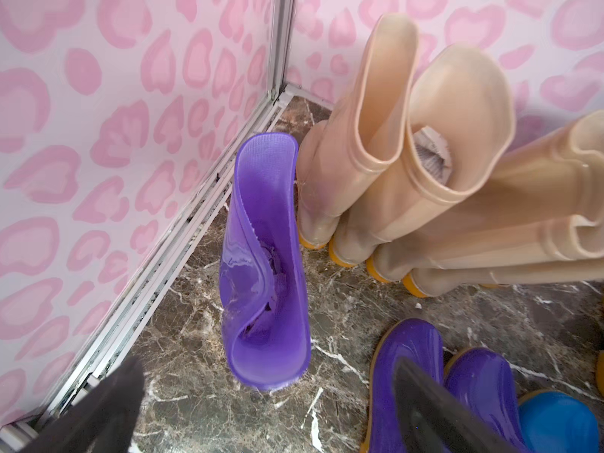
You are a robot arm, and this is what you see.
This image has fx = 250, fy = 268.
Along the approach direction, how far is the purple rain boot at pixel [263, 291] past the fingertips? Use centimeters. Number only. 5.5
